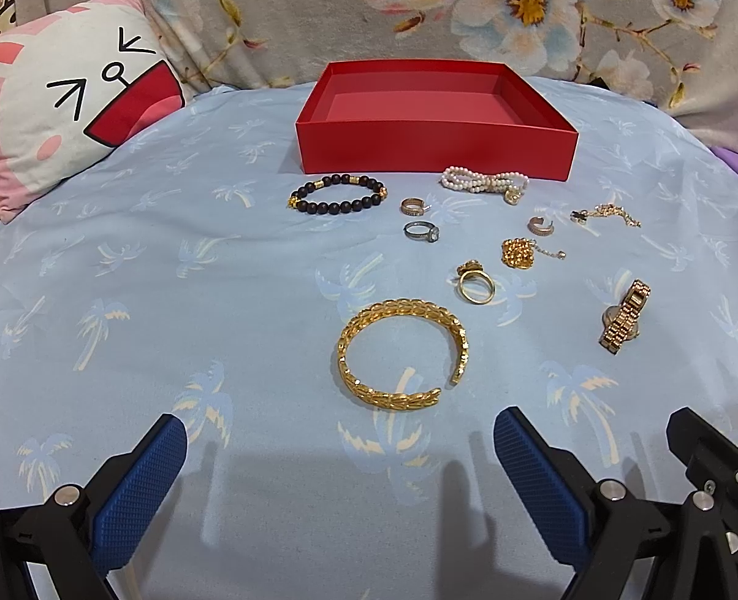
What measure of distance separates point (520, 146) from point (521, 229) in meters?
0.09

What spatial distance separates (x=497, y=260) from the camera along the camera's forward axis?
217 mm

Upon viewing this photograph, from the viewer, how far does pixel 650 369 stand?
0.15 m

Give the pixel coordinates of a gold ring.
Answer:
(476,283)

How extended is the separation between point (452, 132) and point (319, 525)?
28.1 cm

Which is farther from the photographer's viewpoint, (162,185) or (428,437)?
(162,185)

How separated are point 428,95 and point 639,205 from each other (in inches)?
11.97

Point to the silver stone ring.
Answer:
(421, 231)

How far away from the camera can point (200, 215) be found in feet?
0.88

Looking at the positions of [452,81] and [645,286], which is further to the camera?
[452,81]

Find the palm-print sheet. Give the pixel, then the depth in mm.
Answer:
(61,334), 178 mm

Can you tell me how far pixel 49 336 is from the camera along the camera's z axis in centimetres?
17.7

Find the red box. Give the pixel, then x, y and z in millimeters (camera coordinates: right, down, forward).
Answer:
(438, 144), at (58, -126, 286)

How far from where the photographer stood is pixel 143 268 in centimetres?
22.3

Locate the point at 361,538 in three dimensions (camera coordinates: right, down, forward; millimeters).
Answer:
(-1, 82, 111)

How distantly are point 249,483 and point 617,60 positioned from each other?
75.8 cm

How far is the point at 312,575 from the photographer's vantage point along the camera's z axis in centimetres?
10.1

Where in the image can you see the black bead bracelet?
[338,194]

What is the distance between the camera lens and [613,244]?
0.23m

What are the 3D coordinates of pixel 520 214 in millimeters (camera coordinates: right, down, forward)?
(112, -62, 255)

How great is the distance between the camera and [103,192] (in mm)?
330

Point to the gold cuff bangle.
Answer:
(401,356)

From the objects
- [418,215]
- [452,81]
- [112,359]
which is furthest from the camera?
[452,81]
